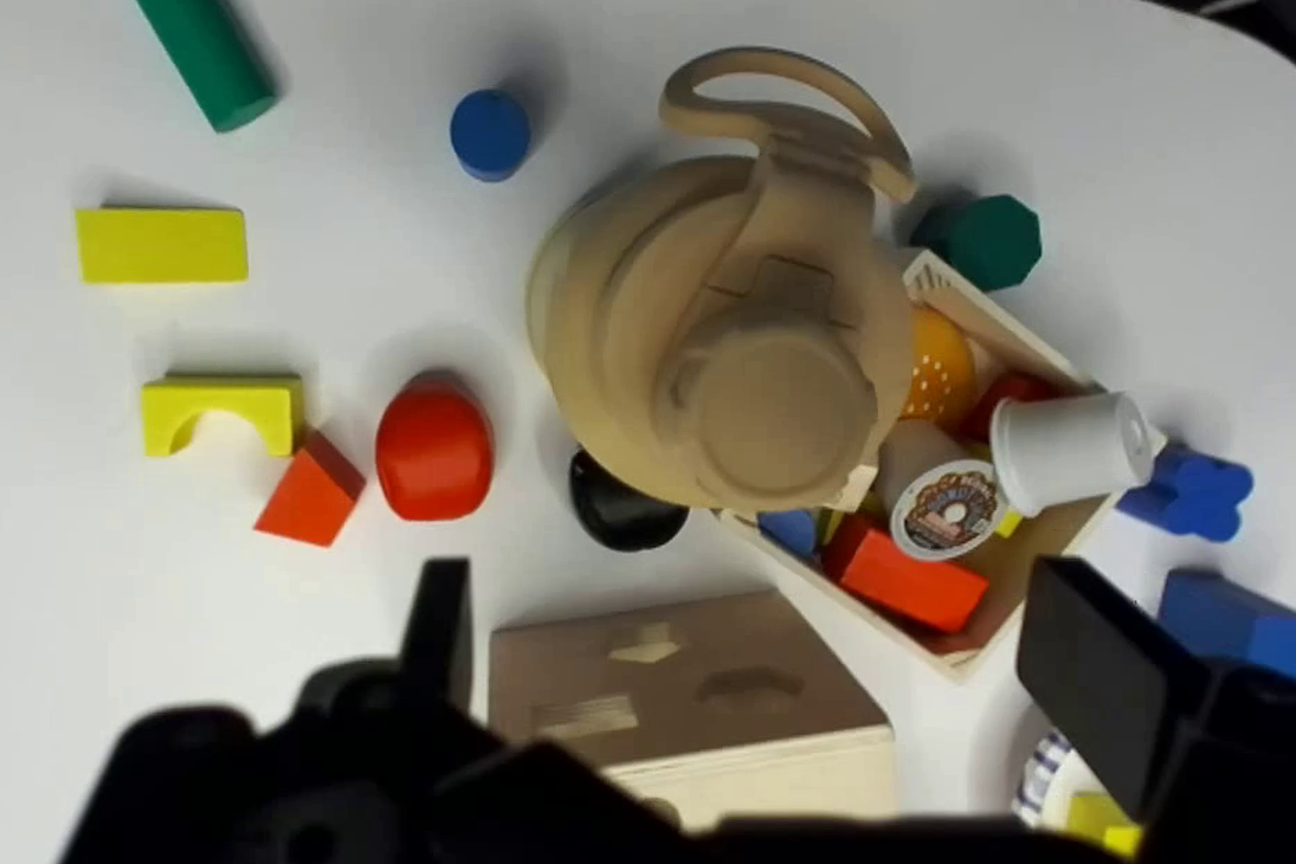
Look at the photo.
Q1. After spinning the image a full circle, would the yellow block @ <146, 243> lie right or left of centre? Format: JSON
A1. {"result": "left"}

Q2. If one sentence says the yellow block @ <146, 243> is not left of centre and another says the yellow block @ <146, 243> is not right of centre, which sentence is wrong, the first or the second? Format: JSON
A2. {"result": "the first"}

